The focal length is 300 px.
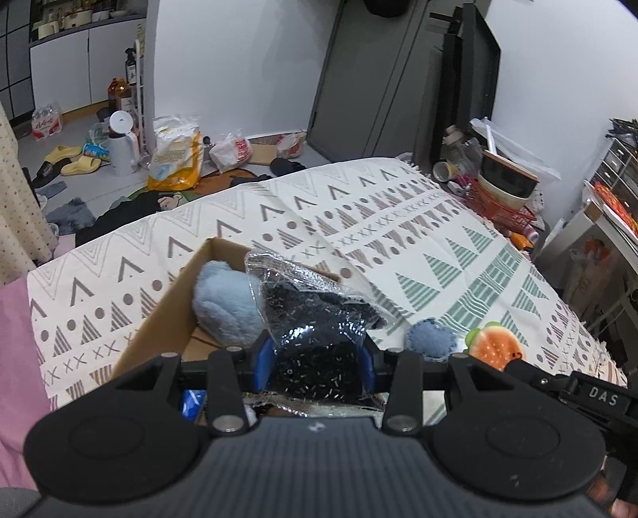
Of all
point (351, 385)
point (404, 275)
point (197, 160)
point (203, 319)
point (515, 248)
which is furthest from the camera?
point (197, 160)

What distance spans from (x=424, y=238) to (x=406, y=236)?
0.036 meters

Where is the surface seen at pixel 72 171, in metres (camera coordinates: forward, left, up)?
(1.046, 1.203, 0.468)

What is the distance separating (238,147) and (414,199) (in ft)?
3.128

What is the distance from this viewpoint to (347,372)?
12.6 centimetres

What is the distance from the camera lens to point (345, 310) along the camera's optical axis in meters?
0.138

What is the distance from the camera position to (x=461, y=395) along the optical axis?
2.69 inches

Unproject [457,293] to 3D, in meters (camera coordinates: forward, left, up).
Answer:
(0.437, -0.227, -0.045)

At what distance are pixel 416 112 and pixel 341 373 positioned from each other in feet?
4.116

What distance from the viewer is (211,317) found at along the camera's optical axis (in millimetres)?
263

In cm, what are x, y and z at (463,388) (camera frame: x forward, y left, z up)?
(7.2, -4.2, -3.5)

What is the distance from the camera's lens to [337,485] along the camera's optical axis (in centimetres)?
4.2

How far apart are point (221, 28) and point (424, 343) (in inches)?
51.49

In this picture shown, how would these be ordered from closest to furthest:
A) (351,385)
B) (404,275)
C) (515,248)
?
(351,385), (404,275), (515,248)

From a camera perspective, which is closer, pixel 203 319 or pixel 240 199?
pixel 203 319

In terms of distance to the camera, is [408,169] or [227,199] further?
[408,169]

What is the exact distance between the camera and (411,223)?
53.6 cm

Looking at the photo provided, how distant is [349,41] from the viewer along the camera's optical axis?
1157 mm

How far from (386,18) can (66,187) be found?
166.5 cm

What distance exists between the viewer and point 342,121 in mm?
1419

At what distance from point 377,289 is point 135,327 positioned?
31.1 cm

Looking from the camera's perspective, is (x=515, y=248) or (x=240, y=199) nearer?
(x=240, y=199)

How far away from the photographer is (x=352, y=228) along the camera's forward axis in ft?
1.643
